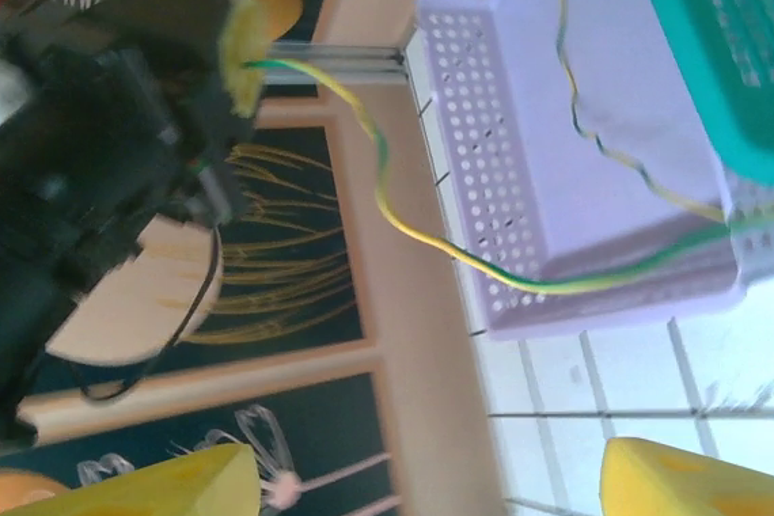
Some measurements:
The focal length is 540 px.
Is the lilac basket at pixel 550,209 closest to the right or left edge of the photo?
Right
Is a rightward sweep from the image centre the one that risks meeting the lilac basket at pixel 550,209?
Yes
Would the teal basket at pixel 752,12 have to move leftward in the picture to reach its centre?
Yes
